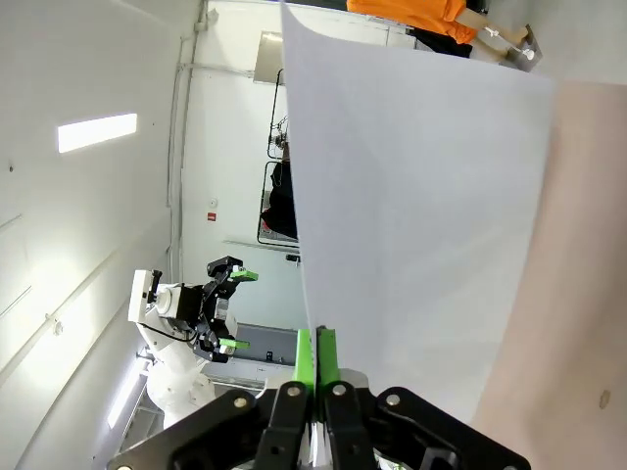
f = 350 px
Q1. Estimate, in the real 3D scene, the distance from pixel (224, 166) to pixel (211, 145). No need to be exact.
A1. 0.3 m

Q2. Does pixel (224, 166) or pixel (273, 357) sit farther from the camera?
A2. pixel (273, 357)

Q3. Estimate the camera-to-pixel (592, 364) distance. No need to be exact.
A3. 0.2 m

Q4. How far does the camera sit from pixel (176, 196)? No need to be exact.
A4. 4.3 m

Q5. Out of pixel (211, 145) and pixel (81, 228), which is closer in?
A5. pixel (81, 228)

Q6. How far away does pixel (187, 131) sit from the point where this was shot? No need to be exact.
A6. 4.0 m

